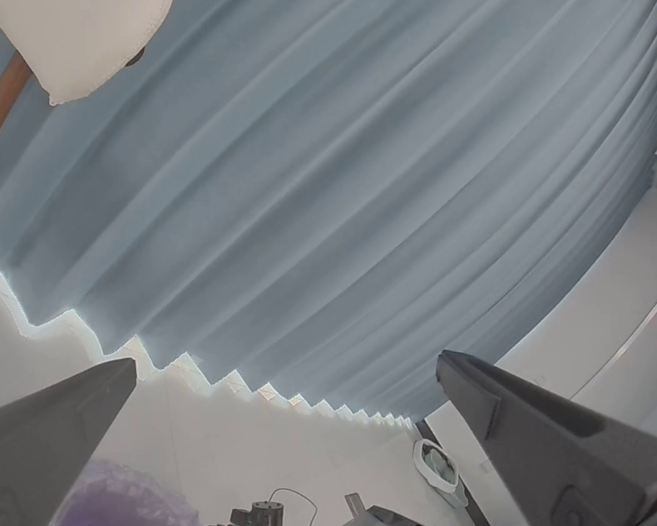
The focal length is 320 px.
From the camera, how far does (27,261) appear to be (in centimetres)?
53.9

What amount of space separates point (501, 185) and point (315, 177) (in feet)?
2.238

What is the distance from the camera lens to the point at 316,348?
3.769 feet

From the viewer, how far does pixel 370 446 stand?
1.708 m

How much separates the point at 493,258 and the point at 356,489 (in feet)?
3.711

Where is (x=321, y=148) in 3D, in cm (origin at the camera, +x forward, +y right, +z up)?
(60.9, -1.1, 22.3)

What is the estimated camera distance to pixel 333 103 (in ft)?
1.940

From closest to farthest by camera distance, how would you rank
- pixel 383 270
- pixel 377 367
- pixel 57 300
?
1. pixel 57 300
2. pixel 383 270
3. pixel 377 367

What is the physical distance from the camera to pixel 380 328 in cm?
126.0

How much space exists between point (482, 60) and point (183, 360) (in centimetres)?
121.9

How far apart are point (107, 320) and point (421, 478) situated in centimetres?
208.5

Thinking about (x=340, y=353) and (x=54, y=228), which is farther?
(x=340, y=353)

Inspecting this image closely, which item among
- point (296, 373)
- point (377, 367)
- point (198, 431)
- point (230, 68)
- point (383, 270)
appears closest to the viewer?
point (230, 68)

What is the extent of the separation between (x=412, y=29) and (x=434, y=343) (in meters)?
1.390

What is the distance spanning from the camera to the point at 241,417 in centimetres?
107.6

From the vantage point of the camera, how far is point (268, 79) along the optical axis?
1.566 ft

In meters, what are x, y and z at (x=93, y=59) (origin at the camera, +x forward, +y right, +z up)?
(0.152, -0.155, 0.131)

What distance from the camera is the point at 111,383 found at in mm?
79

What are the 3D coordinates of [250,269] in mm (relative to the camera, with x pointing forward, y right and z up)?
(784, -189, -19)

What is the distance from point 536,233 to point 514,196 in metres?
0.395

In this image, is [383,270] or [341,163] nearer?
[341,163]

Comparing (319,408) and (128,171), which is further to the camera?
(319,408)

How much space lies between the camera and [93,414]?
0.227 feet
